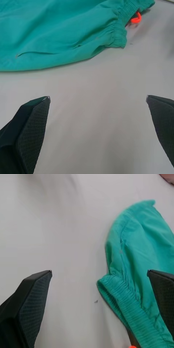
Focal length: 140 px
From where the picture was taken, the spot at pixel 62,11 is about 27.6 centimetres away.
From where the picture was taken, the shorts seen at 51,32 is about 24.5 centimetres away.
From where the picture was taken, the spot at pixel 26,22 is about 25.0 centimetres away.
